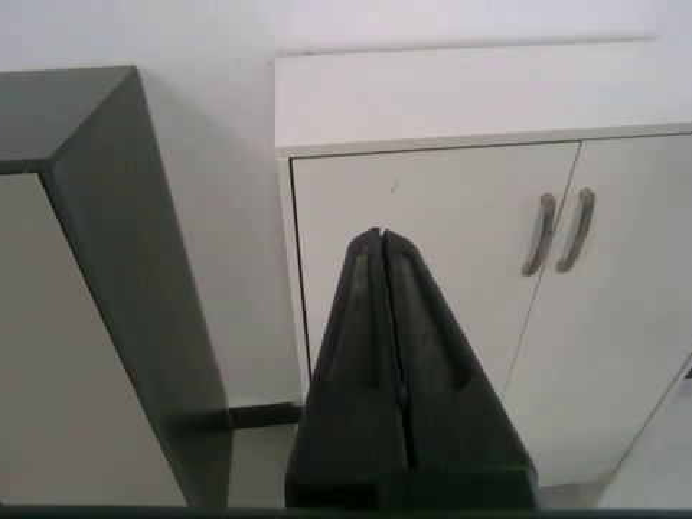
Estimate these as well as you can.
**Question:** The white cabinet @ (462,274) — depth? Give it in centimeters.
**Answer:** 41.1 cm

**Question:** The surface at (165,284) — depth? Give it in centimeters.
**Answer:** 53.9 cm

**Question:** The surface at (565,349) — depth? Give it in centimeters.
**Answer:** 49.4 cm

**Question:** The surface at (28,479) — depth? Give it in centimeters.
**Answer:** 52.8 cm

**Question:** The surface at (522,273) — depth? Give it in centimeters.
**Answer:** 41.9 cm

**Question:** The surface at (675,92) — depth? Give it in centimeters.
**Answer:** 40.6 cm

